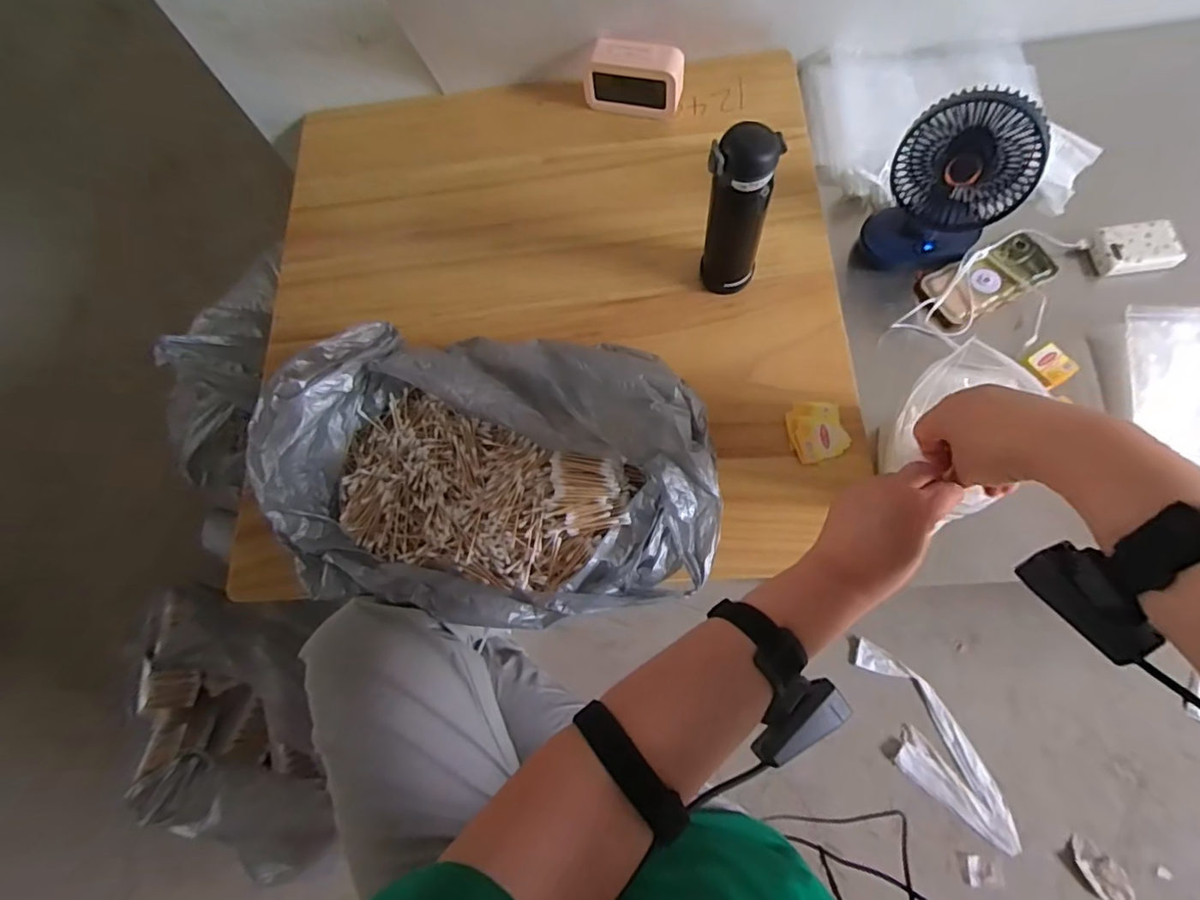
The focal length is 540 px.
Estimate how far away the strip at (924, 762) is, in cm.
95.8
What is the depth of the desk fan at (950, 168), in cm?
66.1
